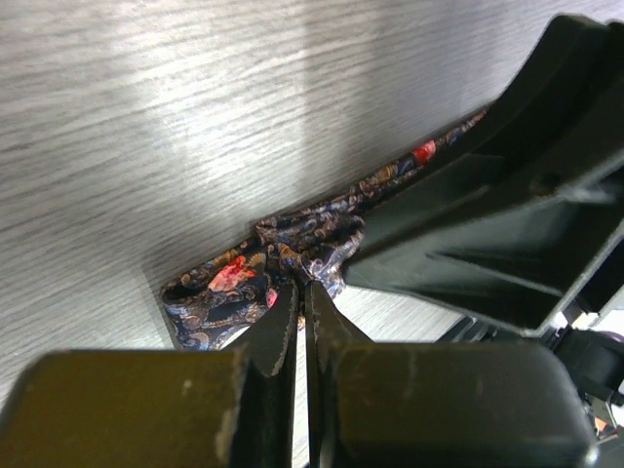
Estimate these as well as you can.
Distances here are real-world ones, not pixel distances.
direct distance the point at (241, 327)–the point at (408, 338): 21 cm.
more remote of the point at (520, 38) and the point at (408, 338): The point at (408, 338).
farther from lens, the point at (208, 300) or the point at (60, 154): The point at (208, 300).
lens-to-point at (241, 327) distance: 14 cm.
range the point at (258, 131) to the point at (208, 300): 6 cm.
